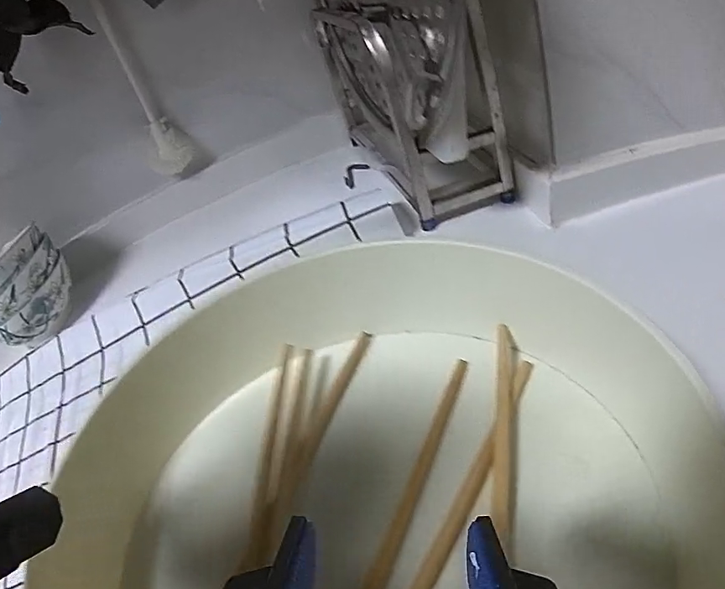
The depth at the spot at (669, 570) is 6in.
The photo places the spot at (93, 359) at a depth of 16in.
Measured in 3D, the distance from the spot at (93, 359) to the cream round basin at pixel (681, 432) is 17in.
